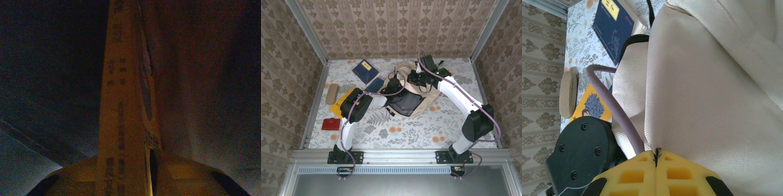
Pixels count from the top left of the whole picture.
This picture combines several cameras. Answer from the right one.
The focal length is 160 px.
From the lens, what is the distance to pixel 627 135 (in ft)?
0.367

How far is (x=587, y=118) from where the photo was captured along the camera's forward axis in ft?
0.439

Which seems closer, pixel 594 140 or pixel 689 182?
pixel 689 182

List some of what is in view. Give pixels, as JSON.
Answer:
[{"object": "backpack", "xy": [705, 94]}]

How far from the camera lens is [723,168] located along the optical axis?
0.425 feet

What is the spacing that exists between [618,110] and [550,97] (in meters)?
0.661

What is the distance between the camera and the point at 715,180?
0.060 meters

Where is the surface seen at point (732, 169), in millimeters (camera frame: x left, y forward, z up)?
(-66, 132, -60)

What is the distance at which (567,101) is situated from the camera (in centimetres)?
52.6

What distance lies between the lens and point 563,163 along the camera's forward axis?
127 millimetres

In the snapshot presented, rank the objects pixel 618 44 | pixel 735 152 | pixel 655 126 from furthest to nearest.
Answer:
pixel 618 44 > pixel 735 152 > pixel 655 126

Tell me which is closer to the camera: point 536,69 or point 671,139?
point 671,139

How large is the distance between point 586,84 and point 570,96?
6.9 cm

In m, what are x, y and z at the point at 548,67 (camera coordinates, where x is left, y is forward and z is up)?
(0.430, 0.640, 0.123)

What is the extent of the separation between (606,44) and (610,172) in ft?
1.448

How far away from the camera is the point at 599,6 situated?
0.449 meters

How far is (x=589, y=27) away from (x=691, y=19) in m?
0.449

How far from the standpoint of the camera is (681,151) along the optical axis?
0.388 feet
